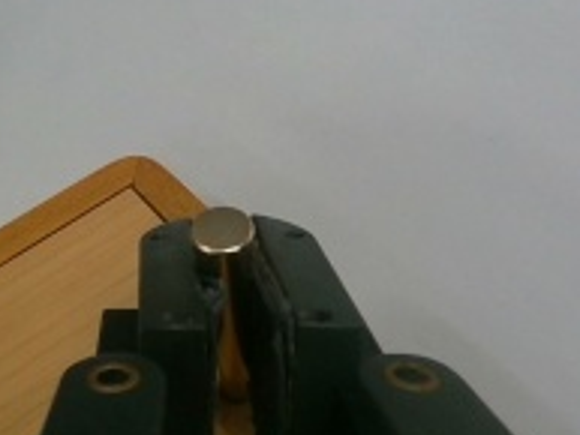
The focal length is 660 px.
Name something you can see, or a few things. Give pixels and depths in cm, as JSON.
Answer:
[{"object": "small upright brass peg", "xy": [223, 250], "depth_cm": 8.9}]

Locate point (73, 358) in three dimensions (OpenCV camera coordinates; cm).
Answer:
(-3.9, 2.5, 11.2)

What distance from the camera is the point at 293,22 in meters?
0.208

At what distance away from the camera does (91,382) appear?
6.5 centimetres

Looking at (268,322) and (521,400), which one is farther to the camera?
(521,400)

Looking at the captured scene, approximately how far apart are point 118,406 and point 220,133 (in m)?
0.123

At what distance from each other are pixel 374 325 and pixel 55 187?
0.088m

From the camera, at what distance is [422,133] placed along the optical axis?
0.178m

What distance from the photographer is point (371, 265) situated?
15.3cm

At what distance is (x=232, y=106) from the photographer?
0.607 feet

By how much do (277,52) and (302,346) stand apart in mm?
141

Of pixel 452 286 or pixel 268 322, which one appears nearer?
pixel 268 322

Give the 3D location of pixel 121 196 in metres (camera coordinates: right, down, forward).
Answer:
(-0.036, -0.005, 0.136)

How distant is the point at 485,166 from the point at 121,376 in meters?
0.125

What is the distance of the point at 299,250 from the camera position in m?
0.092

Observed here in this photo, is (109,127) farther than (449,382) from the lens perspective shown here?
Yes

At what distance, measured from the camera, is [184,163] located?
0.172m

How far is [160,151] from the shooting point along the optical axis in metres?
0.175
